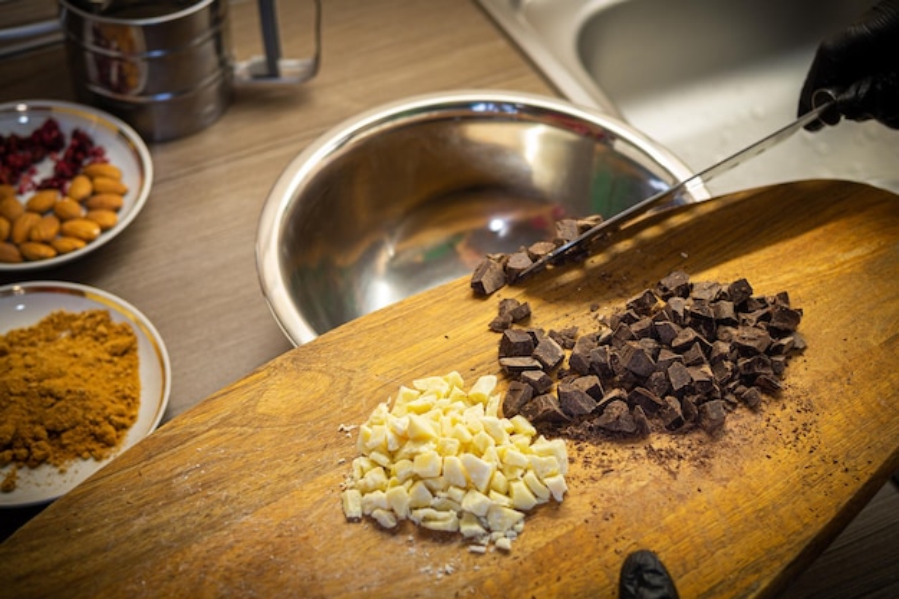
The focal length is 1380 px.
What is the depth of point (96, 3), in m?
0.86
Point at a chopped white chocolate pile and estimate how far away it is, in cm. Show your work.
Pixel: (453, 464)
Edge pixels: (355, 458), (565, 473)
Span in pixels = sqrt((565 - 355)^2 + (473 - 458)^2) = 211 px
Real span: about 9.7 cm
Distance from the camera = focal length * real span / span in pixels = 1380 * 9.7 / 211 = 63.4 cm
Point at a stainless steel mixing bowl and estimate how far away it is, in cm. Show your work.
Pixel: (437, 198)
Edge pixels: (256, 259), (639, 134)
Span in pixels = sqrt((639 - 256)^2 + (259 - 134)^2) = 403 px
Real span: about 24.3 cm
Distance from the camera = focal length * real span / span in pixels = 1380 * 24.3 / 403 = 83.2 cm
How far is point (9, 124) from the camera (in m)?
0.87
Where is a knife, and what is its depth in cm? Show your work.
Pixel: (672, 191)
Edge pixels: (514, 280), (833, 105)
Span in pixels = sqrt((833 - 514)^2 + (280 - 105)^2) = 364 px
Real span: about 19.7 cm
Distance from the camera = focal length * real span / span in pixels = 1380 * 19.7 / 364 = 74.7 cm
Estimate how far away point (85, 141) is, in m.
0.86
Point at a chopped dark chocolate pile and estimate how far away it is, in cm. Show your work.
Pixel: (652, 361)
Edge pixels: (509, 389), (799, 335)
Span in pixels = sqrt((799 - 509)^2 + (389 - 335)^2) = 295 px
Real span: about 14.6 cm
Distance from the camera = focal length * real span / span in pixels = 1380 * 14.6 / 295 = 68.3 cm
